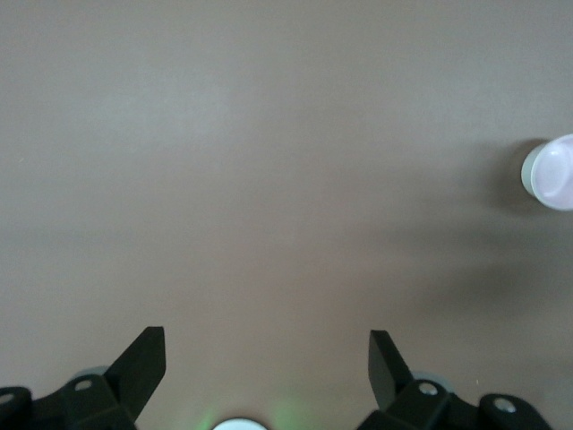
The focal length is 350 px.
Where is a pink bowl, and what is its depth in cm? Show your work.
Pixel: (555, 172)
Edge pixels: (546, 142), (546, 206)
Span in pixels = 206 - 142 = 64 px
Real span ≈ 10.6 cm
Depth = focal length × real span / span in pixels = 350 × 10.6 / 64 = 58.0 cm
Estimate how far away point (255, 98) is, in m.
0.584
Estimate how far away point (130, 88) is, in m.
0.584
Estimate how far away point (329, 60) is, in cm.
56.9
